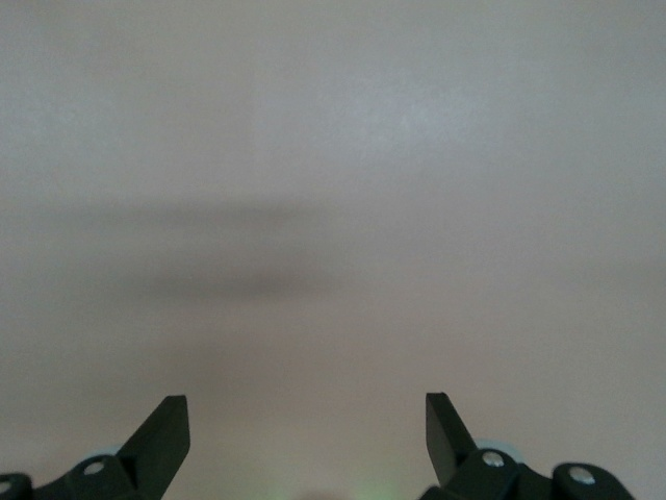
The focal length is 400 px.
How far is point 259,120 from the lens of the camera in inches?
20.71

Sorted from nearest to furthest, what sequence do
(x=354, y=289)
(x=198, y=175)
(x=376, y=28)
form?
(x=376, y=28) → (x=198, y=175) → (x=354, y=289)

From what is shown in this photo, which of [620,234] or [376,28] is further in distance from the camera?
[620,234]

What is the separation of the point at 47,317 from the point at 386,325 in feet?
1.63

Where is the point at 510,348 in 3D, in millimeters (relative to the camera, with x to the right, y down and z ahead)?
(263, 146, 603)

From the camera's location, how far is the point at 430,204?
553 mm

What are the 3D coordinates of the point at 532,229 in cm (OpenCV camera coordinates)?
(27.6, -3.1, 56.2)

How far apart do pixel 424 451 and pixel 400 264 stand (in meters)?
0.32

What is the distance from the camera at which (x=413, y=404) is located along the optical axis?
62.3 cm

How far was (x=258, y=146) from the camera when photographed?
53.3 centimetres

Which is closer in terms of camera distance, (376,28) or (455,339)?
(376,28)

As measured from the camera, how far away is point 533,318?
0.59 metres

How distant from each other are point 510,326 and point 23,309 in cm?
71.5

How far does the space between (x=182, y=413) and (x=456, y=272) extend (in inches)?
19.09

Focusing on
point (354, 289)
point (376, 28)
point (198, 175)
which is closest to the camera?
point (376, 28)

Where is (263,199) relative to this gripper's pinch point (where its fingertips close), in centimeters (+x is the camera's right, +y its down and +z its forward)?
(-8.7, -13.1, 38.5)

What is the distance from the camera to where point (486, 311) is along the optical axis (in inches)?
23.22

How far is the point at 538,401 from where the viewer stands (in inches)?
24.57

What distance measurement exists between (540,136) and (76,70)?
61.0 cm

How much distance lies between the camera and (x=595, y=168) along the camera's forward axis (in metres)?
0.54

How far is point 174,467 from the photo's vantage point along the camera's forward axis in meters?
0.14

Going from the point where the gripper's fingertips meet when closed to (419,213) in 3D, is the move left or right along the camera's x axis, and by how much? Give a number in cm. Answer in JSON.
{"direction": "right", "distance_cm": 12.7}

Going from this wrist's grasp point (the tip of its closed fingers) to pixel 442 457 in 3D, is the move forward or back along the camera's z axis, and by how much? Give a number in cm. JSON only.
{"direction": "back", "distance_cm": 3.7}

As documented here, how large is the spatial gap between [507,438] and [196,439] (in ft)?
1.63

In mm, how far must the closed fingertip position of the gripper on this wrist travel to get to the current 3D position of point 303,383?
473

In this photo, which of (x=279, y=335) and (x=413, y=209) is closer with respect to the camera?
(x=413, y=209)

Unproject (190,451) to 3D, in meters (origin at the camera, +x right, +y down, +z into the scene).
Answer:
(-0.231, 0.319, 0.638)
